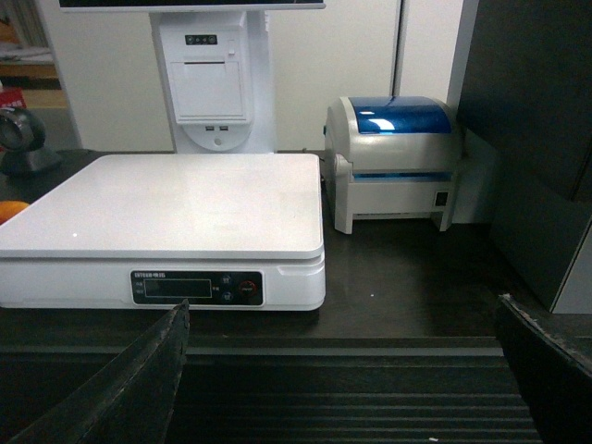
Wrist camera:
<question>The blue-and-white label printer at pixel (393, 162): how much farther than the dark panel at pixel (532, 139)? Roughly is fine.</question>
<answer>That's about 0.17 m.</answer>
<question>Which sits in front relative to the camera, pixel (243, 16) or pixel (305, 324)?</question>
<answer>Pixel (305, 324) is in front.</answer>
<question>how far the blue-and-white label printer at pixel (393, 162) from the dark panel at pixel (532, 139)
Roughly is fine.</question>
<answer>Around 0.19 m.</answer>
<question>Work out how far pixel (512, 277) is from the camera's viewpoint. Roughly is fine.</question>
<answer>0.46 m.</answer>
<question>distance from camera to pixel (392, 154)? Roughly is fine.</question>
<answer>The camera is 0.49 m from pixel (392, 154).</answer>
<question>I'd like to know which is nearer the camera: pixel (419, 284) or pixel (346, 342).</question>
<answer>Pixel (346, 342) is closer.</answer>
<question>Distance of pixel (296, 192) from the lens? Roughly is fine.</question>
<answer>That's 0.47 m.</answer>
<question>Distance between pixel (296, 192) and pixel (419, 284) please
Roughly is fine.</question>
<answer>Straight line: 0.19 m.</answer>
